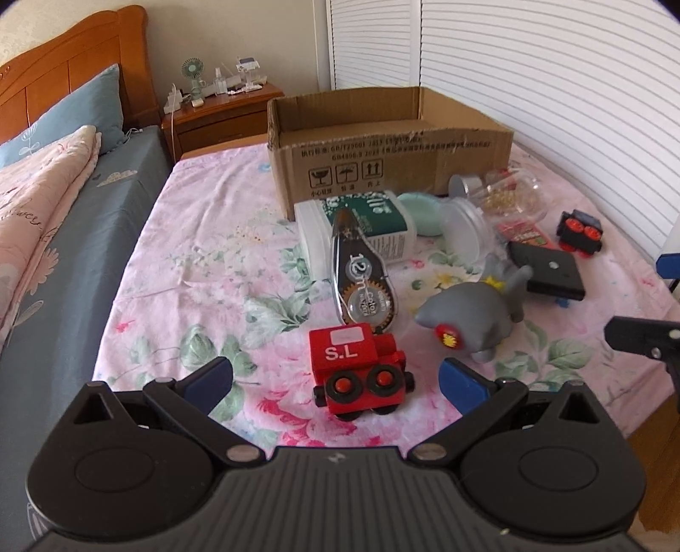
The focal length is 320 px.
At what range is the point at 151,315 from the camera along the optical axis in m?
0.230

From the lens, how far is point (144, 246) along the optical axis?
293 millimetres

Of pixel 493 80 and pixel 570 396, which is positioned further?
pixel 493 80

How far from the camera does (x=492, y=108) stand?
1.852ft

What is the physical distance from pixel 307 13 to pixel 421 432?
5.488 feet

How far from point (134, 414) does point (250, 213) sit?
0.881ft

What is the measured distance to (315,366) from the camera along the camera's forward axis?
162mm

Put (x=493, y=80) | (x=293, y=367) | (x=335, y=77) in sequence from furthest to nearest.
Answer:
(x=335, y=77) → (x=493, y=80) → (x=293, y=367)

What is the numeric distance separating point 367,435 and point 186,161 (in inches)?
18.72

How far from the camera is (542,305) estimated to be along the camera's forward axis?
0.690ft

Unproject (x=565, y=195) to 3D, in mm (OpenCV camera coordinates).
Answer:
(289, -113, 313)

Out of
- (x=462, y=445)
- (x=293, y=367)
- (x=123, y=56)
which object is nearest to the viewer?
(x=462, y=445)

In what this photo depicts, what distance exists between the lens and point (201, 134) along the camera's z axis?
1001 millimetres

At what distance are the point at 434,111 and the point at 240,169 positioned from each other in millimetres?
305

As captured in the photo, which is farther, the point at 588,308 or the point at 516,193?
the point at 516,193

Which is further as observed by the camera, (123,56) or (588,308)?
(123,56)

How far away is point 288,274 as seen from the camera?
0.252 m

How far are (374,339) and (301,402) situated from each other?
0.186 ft

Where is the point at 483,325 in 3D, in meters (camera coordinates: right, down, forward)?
(0.077, 0.022, 0.155)

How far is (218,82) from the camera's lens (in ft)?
3.481

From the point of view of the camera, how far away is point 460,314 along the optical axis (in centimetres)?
16.7

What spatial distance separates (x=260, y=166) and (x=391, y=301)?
0.295 m

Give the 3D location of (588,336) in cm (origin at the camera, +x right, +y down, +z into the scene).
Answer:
(19.4, 4.0, 18.4)
